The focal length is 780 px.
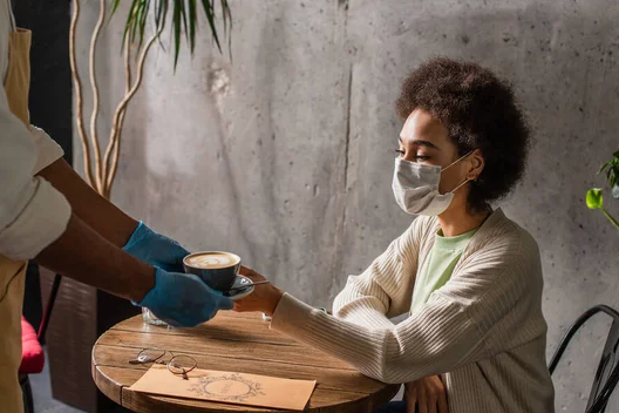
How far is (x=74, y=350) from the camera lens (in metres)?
3.08

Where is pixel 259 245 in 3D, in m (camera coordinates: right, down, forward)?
(-0.20, 0.16, 3.18)

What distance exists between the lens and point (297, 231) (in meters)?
3.09

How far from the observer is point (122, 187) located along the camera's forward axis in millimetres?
3386

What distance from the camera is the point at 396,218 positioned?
287 centimetres

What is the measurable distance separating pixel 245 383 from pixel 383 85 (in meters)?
1.45

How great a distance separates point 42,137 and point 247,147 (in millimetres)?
1487

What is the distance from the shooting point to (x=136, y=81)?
308 cm

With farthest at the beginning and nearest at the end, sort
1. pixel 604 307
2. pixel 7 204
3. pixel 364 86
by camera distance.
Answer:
pixel 364 86 → pixel 604 307 → pixel 7 204

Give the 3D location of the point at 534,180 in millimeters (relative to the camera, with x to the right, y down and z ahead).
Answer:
(734, -86, 2524)

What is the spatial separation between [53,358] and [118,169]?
83 cm

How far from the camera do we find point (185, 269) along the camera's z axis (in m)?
1.74

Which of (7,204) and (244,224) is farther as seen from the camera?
(244,224)

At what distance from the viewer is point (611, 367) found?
1892 mm

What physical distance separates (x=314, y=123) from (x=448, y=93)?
0.99 m

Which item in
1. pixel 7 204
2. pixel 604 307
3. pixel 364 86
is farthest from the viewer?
pixel 364 86

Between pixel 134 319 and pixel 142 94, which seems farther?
pixel 142 94

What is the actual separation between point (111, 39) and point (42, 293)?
3.55ft

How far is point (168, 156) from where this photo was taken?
326cm

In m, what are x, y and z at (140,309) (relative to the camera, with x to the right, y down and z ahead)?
(-0.68, 0.41, 3.15)

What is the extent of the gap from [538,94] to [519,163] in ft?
1.58

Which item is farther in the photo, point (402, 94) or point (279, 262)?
point (279, 262)

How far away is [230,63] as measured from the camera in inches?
120
